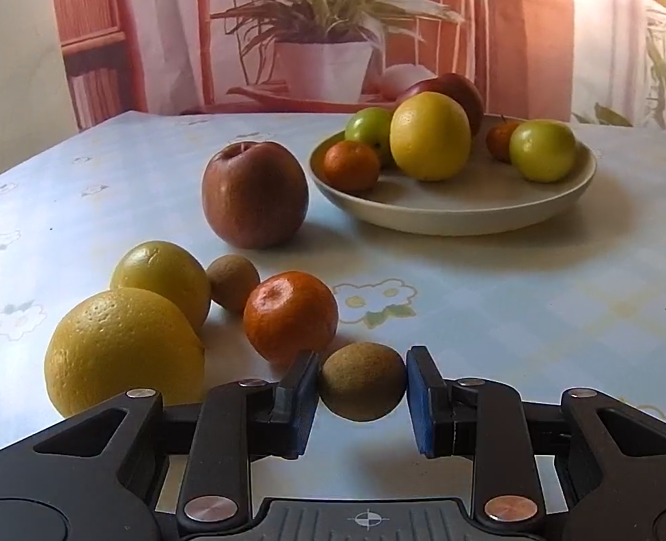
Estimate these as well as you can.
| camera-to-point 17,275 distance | 30 centimeters |
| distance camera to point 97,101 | 80 centimeters |
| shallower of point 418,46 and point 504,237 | point 504,237 |
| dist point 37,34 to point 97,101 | 30 centimeters |
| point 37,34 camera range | 87 centimeters |
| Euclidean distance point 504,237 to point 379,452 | 16 centimeters |
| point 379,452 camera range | 17 centimeters |
